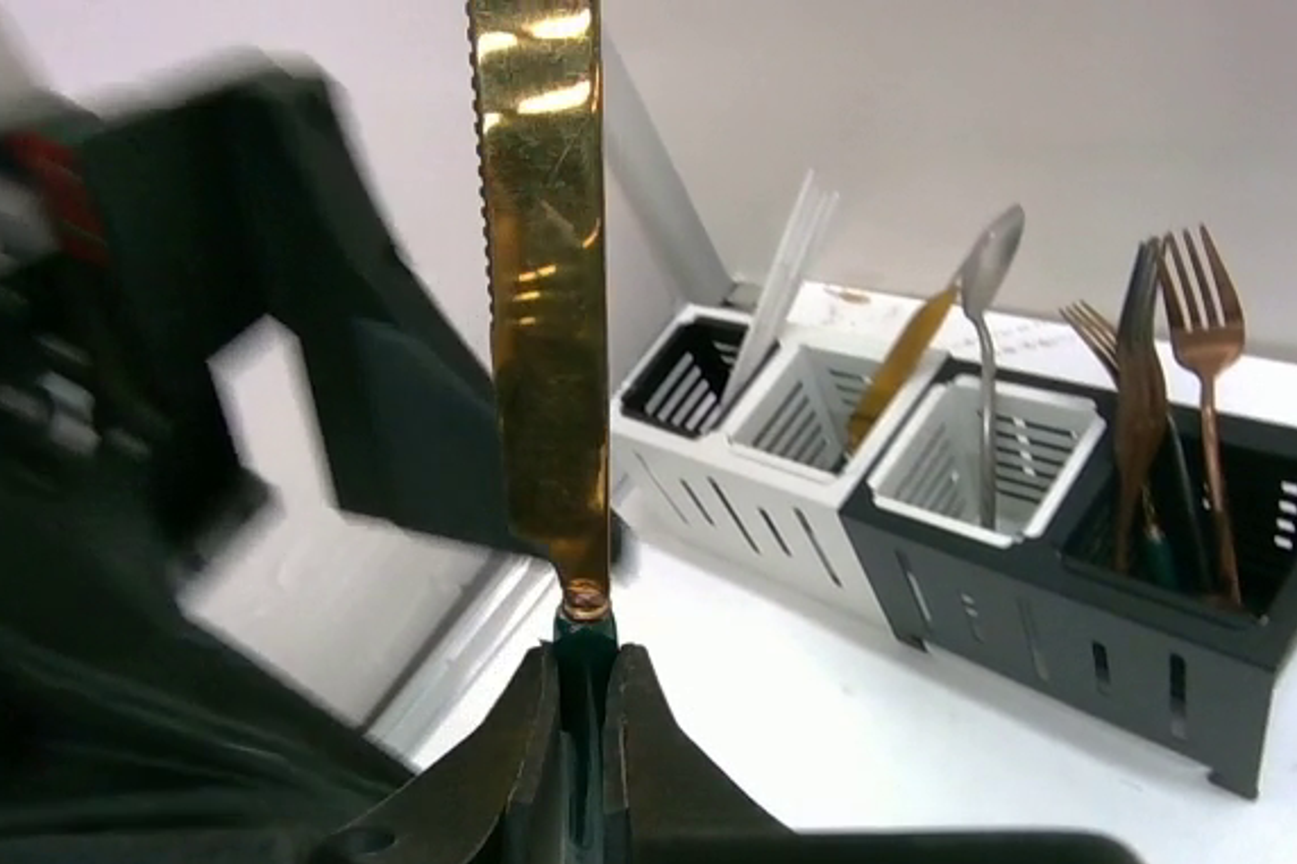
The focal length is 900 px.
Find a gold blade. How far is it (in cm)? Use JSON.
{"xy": [533, 46], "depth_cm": 9.6}
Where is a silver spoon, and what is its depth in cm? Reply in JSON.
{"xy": [987, 266], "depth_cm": 40.0}
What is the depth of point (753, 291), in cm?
80.1
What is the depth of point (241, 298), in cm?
18.4
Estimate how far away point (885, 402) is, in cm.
46.3
